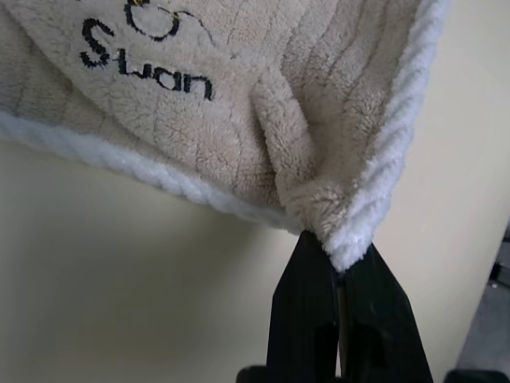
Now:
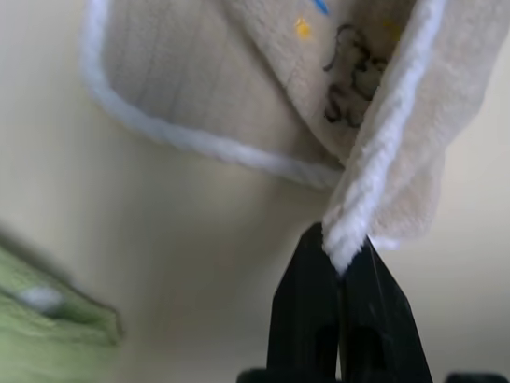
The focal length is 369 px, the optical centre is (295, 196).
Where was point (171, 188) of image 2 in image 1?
out of view
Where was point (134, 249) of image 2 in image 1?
out of view
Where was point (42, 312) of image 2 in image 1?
out of view
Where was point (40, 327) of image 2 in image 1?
out of view
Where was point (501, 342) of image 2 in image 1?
hidden
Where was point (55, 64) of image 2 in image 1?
out of view
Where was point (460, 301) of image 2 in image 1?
[260, 297]
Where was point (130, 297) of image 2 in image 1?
out of view
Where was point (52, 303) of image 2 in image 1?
out of view
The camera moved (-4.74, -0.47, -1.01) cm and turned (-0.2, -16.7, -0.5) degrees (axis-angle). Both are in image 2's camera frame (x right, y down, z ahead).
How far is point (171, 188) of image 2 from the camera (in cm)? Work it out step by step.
Same point in image 1: out of view, so can't triangulate
Estimated depth ≈ 16.0 cm
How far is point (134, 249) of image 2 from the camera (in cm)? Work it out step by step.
Same point in image 1: out of view, so can't triangulate
Estimated depth ≈ 16.2 cm
